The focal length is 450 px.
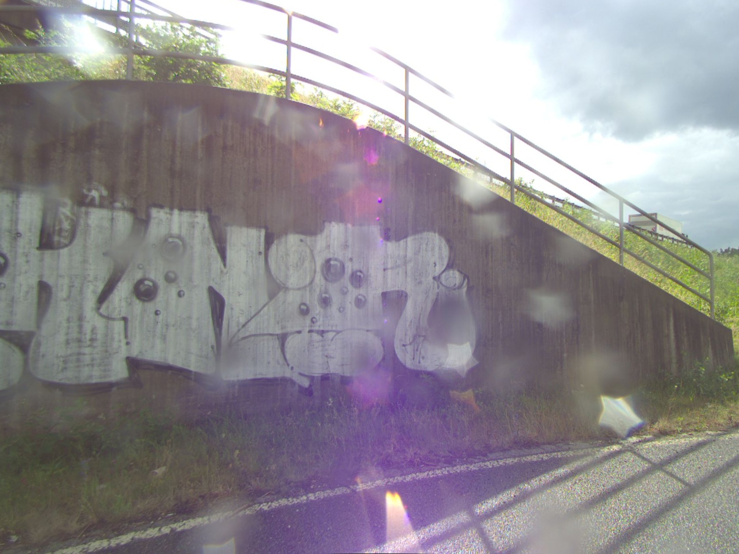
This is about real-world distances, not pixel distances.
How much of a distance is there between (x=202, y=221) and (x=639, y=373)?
23.1ft

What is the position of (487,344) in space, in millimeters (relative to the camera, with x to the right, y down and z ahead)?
(1743, 952, 6632)

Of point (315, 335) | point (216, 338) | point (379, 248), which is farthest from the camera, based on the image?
point (379, 248)

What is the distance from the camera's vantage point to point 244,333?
5.40 meters

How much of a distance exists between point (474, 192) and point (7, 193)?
5.54 meters

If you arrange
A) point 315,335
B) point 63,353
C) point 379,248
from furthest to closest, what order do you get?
point 379,248, point 315,335, point 63,353

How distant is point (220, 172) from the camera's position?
5401 mm

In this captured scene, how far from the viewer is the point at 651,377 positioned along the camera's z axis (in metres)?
7.16

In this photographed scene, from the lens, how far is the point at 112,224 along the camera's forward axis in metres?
4.82

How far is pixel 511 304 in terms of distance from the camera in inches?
269

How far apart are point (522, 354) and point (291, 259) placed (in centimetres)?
373

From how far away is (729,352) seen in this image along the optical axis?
25.4 ft

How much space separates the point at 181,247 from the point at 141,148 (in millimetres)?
1085

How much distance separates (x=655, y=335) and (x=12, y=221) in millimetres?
8849

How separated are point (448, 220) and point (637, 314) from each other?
3720mm

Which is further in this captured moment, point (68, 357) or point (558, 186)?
point (558, 186)

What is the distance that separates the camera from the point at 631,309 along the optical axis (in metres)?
7.43

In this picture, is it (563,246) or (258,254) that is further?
(563,246)

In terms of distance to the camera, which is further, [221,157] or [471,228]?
[471,228]

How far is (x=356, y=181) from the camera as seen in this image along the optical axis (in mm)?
6049

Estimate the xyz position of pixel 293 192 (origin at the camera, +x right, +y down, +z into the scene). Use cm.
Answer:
(-95, -101, 573)

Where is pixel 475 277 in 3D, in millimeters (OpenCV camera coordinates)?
(1555, 12, 6640)

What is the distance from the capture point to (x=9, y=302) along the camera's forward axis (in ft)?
14.5
